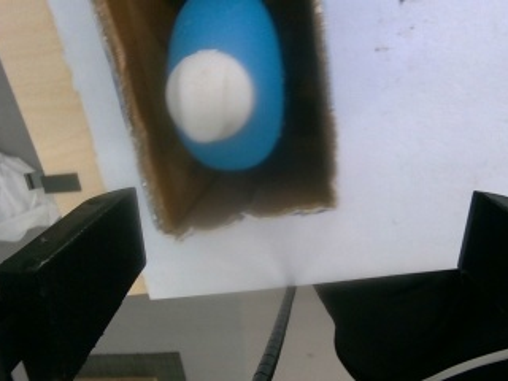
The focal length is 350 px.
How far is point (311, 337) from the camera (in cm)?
119.3
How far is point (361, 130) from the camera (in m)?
0.316
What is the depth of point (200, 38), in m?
0.138
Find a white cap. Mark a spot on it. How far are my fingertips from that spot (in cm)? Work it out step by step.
Where the fingertips would meet: pixel (296, 213), depth ≈ 11.4 cm
White cap: pixel (208, 84), depth ≈ 12.1 cm
Forward = object depth − fingertip depth = 12.1 − 11.4 = 0.7 cm
Right of the fingertips ≈ -3.0 cm
Down from the fingertips ≈ -4.5 cm
Distance = √(forward² + right² + down²) = √(0.7² + (-3.0)² + (-4.5)²) = 5.5 cm
